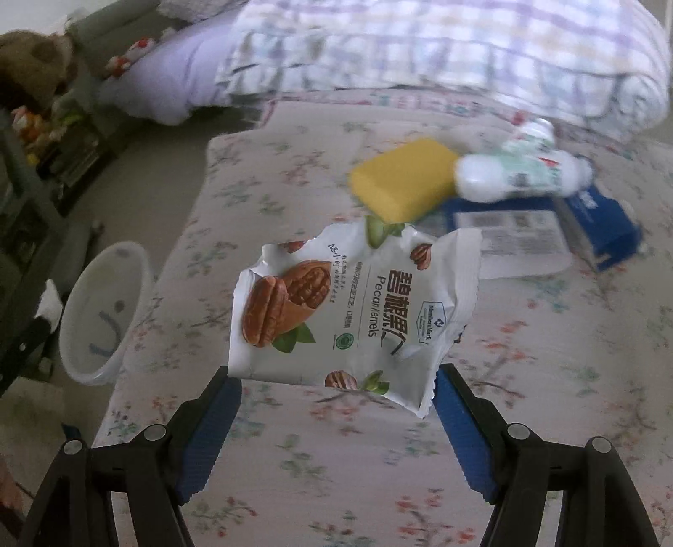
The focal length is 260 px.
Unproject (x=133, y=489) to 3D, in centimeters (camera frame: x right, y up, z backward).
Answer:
(-4.8, -4.8, -4.3)

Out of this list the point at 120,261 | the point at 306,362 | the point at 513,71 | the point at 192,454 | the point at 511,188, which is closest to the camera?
the point at 192,454

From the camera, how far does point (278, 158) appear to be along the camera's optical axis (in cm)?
29.5

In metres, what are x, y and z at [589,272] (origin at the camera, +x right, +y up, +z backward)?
(0.193, 0.008, -0.163)

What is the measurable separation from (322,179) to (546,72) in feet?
0.851

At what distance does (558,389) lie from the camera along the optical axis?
137mm

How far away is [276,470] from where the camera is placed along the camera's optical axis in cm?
15.4

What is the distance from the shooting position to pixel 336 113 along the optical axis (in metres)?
0.309

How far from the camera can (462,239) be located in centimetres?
9.7

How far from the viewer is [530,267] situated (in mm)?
165

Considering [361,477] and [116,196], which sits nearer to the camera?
[361,477]

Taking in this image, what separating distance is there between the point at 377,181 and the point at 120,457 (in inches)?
8.42

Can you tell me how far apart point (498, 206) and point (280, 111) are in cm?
29.9

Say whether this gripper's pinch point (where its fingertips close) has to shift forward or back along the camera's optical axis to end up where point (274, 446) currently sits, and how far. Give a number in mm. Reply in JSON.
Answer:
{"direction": "forward", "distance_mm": 33}

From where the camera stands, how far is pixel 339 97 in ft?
1.064

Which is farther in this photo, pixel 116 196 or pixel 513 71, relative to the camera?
pixel 116 196

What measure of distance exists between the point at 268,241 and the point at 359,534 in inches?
8.93

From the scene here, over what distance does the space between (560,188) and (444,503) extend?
21.8 cm

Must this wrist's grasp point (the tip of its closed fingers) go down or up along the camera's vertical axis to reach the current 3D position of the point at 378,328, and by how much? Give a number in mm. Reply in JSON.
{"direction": "up", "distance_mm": 21}

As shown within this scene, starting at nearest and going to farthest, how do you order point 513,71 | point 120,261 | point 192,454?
1. point 192,454
2. point 513,71
3. point 120,261

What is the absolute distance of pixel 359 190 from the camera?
0.729 ft

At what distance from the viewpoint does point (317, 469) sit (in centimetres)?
15.1

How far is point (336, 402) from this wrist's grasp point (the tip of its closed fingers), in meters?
0.054

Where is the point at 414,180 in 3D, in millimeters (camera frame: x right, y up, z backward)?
(56, 74, -199)

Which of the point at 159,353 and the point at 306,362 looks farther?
the point at 159,353

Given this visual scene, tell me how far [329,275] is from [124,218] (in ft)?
3.893

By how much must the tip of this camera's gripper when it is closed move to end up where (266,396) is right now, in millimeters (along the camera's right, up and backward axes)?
(-48, -39, -51)
